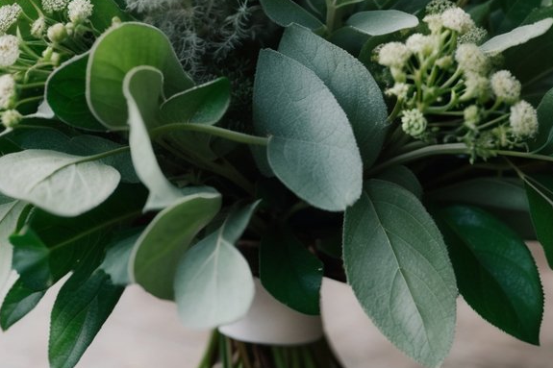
Q: How wide does the hand have to open to take the dark green leaf at (493, 270)? In millimetres, please. Use a full sentence.
A: The real width of the dark green leaf at (493, 270) is roughly 33 mm.
Q: check: width of the white flower cluster at (455, 85) < 33 mm? (yes/no)
A: no
Q: How long is the white ribbon wrap at (274, 323) in actual size? In millimetres, please. Use a full sentence.
A: The actual length of the white ribbon wrap at (274, 323) is close to 48 mm.
Q: The white flower cluster at (455, 85) to the dark green leaf at (493, 270), how far? In millimetres, please. Use a full sentence.
A: The 3D distance between the white flower cluster at (455, 85) and the dark green leaf at (493, 270) comes to 102 mm.
